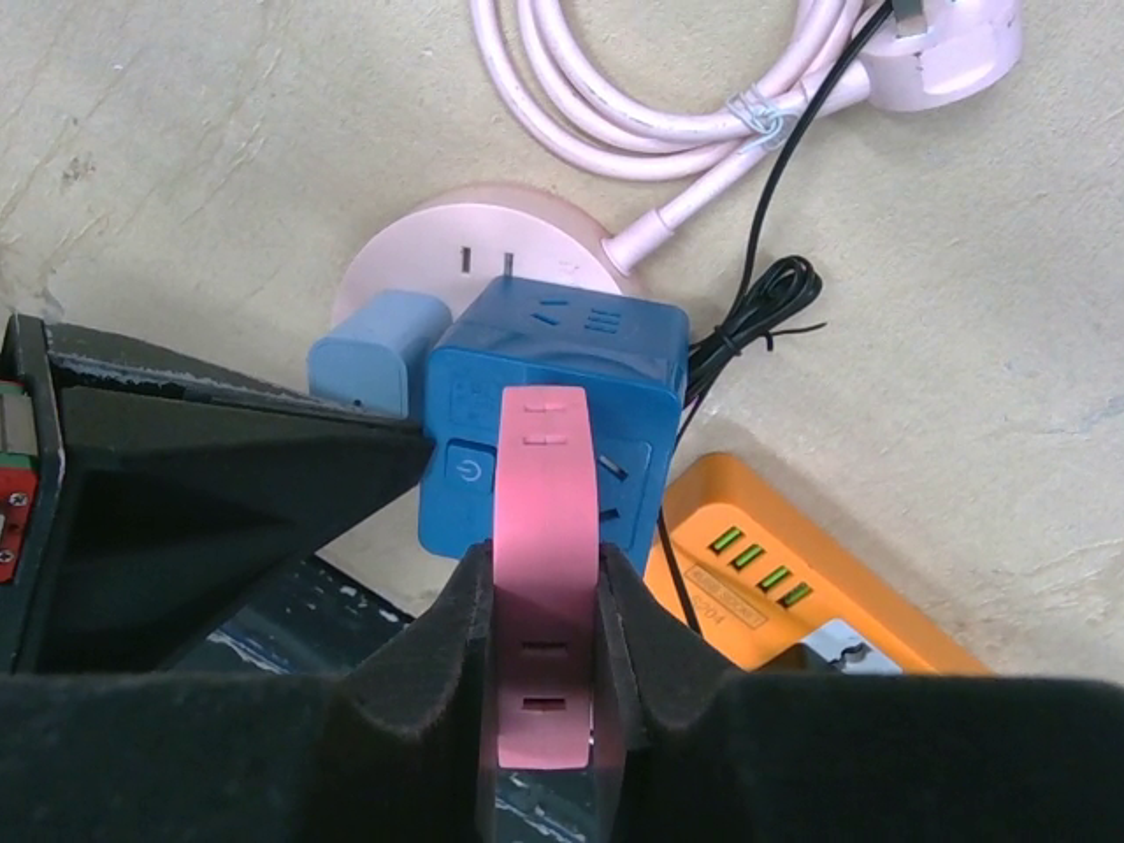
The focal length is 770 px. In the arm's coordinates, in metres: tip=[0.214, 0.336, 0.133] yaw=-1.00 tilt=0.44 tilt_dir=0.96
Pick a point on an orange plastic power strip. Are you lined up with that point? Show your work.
Orange plastic power strip: at (784, 592)
Where the gripper would land: (549, 566)
Gap right in the picture ~ 0.061 m
Gap up in the picture ~ -0.066 m
Picture right, in the arm's axes = (cos(yaw), sin(yaw)) = (cos(-1.00), sin(-1.00)) = (0.540, -0.841)
Picture up, in the arm's axes = (-sin(yaw), cos(yaw)) = (0.841, 0.540)
Move = gap right * picture right + gap up * picture up = 0.061 * (0.540, -0.841) + (-0.066) * (0.841, 0.540) = (-0.023, -0.087) m
New position = tip + move = (0.214, 0.336) + (-0.023, -0.087) = (0.191, 0.249) m
Distance to move = sqrt((-0.023)**2 + (-0.087)**2) = 0.090 m
Lined up (within 0.02 m)? 0.090 >= 0.02, so no
